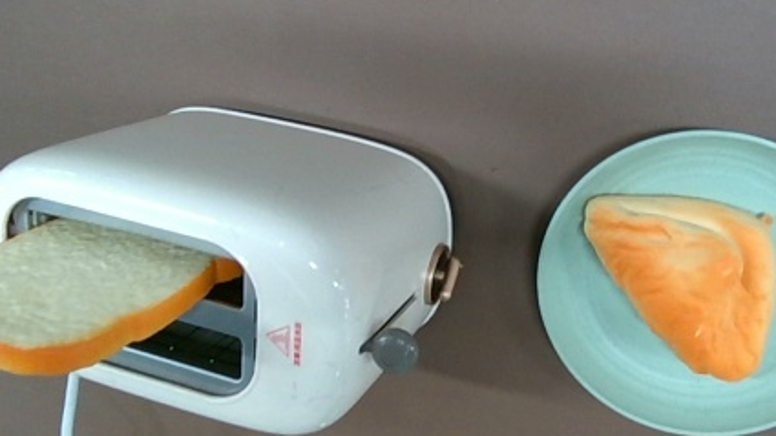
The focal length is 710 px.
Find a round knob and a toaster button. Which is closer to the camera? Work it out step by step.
Round knob: at (440, 274), depth ~ 43.8 cm
Toaster button: at (389, 351), depth ~ 34.4 cm
Depths: 34.4 < 43.8
Closer: toaster button
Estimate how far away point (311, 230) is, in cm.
33.5
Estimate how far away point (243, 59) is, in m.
0.48
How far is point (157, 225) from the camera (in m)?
0.34
